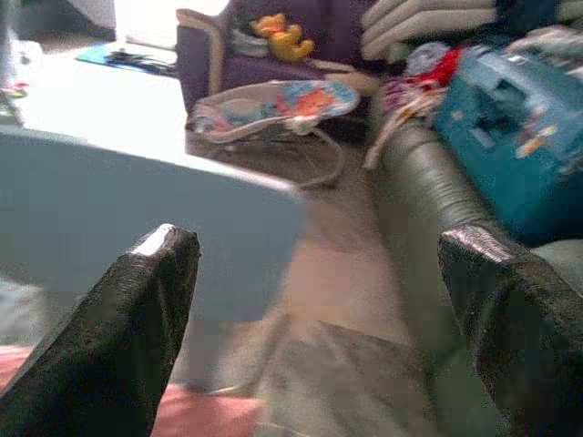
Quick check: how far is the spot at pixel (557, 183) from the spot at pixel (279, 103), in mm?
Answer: I get 1047 mm.
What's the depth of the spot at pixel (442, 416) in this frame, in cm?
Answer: It's about 80.2 cm away.
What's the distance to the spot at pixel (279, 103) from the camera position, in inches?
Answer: Somewhere near 57.2 in.
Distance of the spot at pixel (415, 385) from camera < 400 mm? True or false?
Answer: false
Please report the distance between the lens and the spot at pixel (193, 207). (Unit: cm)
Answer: Its depth is about 37.1 cm.
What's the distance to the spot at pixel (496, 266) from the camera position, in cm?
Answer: 7.6 cm or so.
